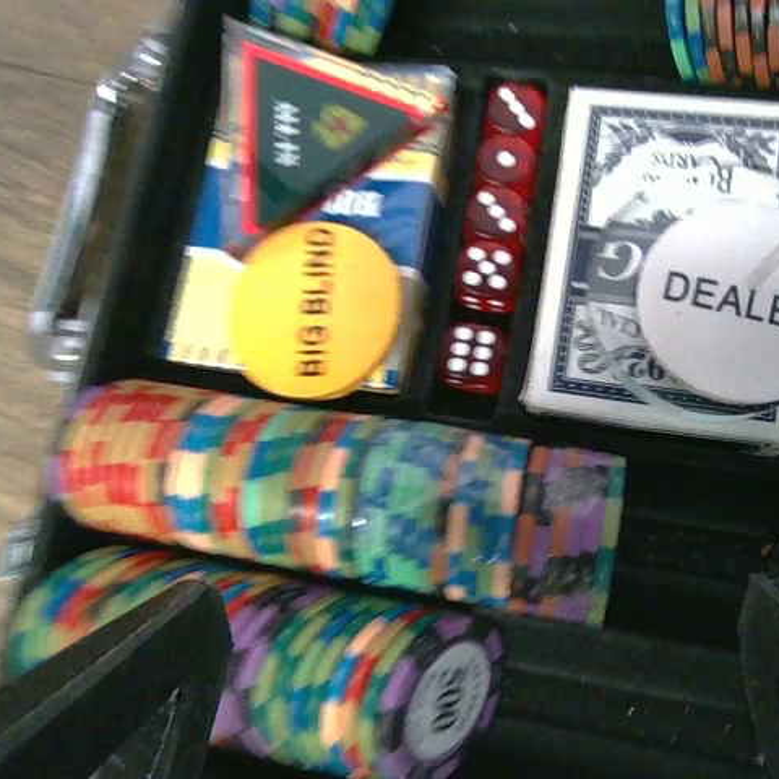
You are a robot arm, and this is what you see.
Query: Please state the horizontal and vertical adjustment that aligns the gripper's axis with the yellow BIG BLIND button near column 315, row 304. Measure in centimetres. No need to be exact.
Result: left by 4 centimetres and up by 2 centimetres
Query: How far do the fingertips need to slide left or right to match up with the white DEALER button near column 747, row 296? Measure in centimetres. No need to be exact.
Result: right by 6 centimetres
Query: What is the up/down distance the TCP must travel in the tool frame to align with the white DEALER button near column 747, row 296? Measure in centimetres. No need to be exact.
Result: up by 3 centimetres
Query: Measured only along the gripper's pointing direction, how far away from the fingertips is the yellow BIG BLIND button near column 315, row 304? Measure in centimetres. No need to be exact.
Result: approximately 8 centimetres
